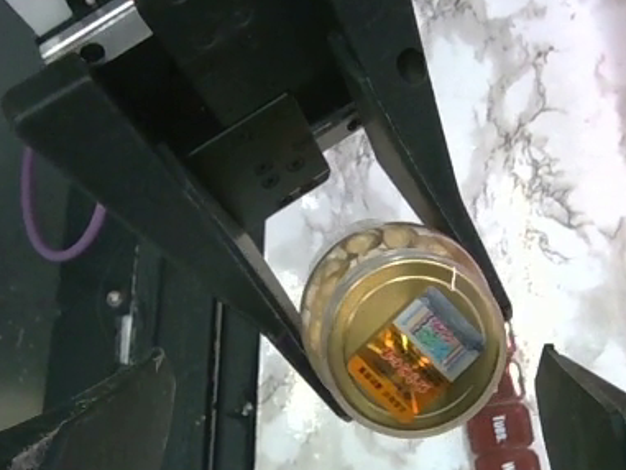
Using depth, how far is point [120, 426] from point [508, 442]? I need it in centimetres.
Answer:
31.6 centimeters
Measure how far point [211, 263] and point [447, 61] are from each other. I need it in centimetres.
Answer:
38.5 centimeters
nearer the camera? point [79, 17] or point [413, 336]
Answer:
Point [413, 336]
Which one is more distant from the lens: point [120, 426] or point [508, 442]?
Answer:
Point [508, 442]
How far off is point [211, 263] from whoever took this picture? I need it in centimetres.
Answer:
17.5 centimeters
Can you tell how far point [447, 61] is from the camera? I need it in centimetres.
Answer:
50.7 centimeters
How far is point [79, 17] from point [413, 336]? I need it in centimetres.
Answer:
10.9 centimeters
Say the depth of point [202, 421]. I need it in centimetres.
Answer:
45.4 centimeters
